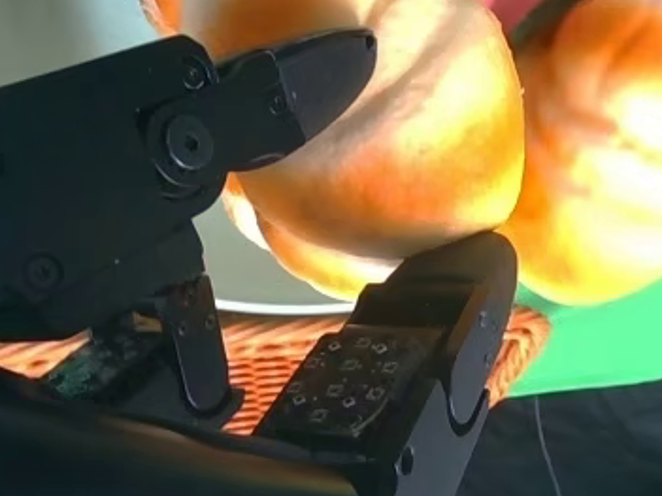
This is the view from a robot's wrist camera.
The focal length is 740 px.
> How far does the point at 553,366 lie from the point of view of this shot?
22.9 in.
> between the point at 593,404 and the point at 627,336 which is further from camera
The point at 593,404.
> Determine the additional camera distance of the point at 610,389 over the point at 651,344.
15.7 in.
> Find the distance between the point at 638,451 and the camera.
36.9 in.
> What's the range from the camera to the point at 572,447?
36.6 in.
